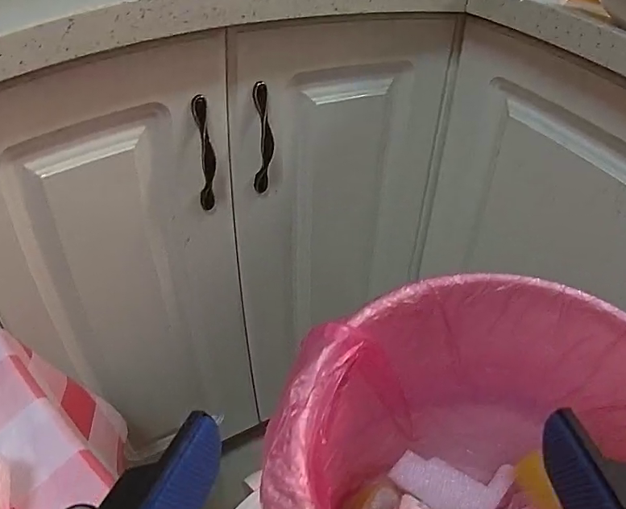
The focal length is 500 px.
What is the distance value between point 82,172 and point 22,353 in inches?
7.02

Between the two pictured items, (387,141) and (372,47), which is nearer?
(372,47)

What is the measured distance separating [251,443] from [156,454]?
186mm

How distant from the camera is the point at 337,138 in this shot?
1.905ft

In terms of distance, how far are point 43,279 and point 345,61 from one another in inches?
15.66

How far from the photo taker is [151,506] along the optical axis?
0.263ft

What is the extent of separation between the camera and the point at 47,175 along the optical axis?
0.417 meters

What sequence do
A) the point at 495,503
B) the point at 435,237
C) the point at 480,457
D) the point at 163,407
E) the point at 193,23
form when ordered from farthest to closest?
the point at 435,237, the point at 163,407, the point at 193,23, the point at 480,457, the point at 495,503

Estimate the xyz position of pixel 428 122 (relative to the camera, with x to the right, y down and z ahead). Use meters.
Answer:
(0.149, -0.177, 0.633)

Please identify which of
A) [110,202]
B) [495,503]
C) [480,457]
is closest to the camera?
[495,503]

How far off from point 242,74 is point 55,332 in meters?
0.350

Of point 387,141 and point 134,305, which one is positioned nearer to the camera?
point 134,305

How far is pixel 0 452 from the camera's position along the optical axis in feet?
0.853

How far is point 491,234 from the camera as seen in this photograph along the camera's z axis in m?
0.637

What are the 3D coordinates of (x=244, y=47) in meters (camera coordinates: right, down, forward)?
(-0.071, -0.201, 0.452)

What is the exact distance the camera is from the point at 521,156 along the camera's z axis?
55.1 cm

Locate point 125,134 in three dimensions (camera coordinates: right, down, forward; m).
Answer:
(-0.182, -0.116, 0.444)

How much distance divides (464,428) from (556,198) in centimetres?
30.8

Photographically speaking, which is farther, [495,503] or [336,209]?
[336,209]

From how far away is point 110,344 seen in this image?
1.875ft

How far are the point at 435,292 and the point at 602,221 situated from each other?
313 millimetres

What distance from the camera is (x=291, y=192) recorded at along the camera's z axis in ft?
1.943

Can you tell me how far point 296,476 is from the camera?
188 mm
